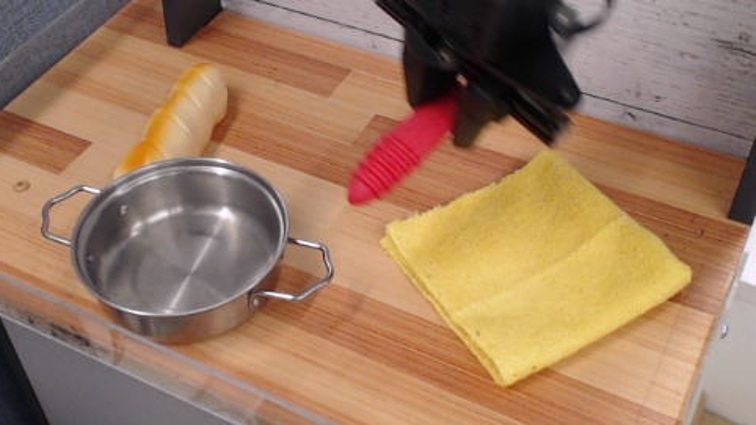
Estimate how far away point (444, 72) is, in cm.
42.1
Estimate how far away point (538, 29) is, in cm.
37.3
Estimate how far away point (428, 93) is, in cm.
42.4
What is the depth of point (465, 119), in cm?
39.9
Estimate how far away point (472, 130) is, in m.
0.400
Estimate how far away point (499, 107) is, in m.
0.386
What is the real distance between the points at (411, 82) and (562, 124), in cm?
7.2
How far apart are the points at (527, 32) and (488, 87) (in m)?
0.026
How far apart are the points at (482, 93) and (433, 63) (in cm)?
3.5
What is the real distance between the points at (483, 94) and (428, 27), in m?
0.037
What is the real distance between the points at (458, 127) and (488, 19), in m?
0.072
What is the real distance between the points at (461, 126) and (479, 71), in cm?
2.9
